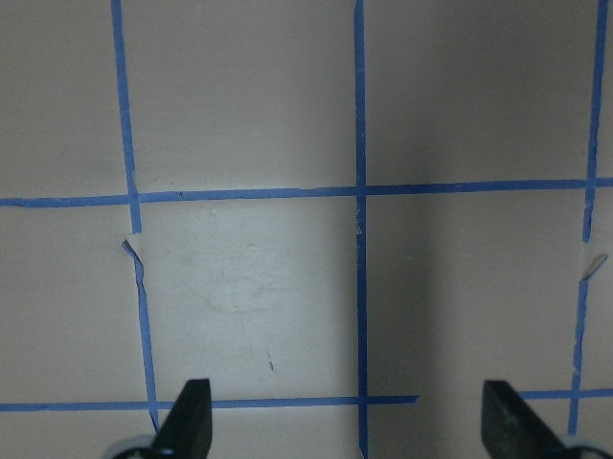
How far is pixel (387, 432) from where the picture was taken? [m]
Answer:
0.514
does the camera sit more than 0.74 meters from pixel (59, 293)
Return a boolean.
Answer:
false
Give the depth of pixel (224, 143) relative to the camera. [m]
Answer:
0.461
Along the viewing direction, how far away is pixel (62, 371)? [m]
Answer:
0.504
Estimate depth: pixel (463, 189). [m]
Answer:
0.468
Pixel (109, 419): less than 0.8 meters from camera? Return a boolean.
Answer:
true
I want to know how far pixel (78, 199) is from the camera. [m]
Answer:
0.472
